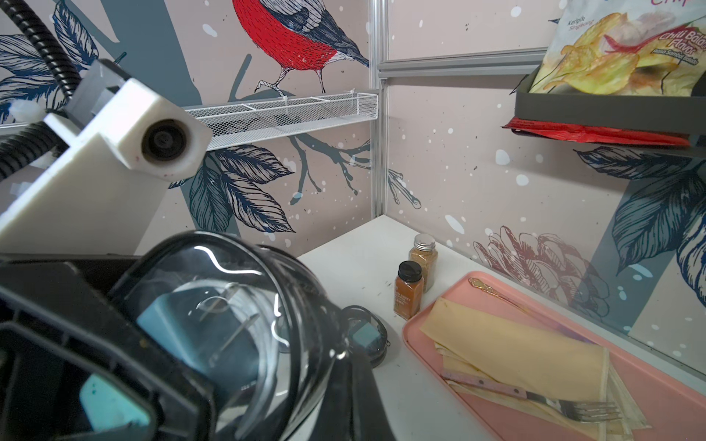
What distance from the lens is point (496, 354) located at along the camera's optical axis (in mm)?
413

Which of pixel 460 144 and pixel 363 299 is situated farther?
pixel 460 144

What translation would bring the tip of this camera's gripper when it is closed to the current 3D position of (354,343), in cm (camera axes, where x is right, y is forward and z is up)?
(0.6, 32.7, -14.9)

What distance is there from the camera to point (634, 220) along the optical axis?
0.418 m

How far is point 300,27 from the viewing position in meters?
0.548

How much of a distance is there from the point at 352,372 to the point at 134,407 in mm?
66

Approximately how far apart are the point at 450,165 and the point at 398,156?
0.173 metres

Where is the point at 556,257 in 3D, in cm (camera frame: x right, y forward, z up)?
(43.5, 52.3, -7.8)

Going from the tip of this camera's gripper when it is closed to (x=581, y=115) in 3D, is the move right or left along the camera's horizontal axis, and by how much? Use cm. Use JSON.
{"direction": "right", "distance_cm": 28.5}

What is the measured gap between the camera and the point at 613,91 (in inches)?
11.07

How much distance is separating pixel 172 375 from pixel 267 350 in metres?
0.026

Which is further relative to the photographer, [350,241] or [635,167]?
[350,241]

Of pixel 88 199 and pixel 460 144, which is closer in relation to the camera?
pixel 88 199

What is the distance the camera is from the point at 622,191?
42.0cm

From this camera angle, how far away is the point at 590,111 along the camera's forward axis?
297 millimetres

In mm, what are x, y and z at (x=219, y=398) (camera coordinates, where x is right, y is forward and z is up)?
(-40, 75, -51)

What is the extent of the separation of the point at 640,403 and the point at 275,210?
0.733 metres

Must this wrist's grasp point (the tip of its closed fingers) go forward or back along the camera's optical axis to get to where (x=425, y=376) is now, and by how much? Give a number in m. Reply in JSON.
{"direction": "forward", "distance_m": 0.306}

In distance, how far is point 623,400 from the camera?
34.7 centimetres

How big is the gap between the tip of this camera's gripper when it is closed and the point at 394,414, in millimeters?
347

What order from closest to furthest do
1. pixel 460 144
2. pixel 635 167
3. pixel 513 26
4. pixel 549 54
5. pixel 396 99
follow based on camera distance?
pixel 549 54 → pixel 635 167 → pixel 513 26 → pixel 460 144 → pixel 396 99

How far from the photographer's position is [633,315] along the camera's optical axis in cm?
45.1

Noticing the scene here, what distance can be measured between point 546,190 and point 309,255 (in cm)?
56.3

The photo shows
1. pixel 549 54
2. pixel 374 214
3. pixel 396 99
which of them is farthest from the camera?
pixel 374 214

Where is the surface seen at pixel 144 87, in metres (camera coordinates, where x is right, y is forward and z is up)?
(-0.083, 0.099, 0.049)

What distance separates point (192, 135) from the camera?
11.7 centimetres

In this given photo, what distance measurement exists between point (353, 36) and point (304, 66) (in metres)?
0.158
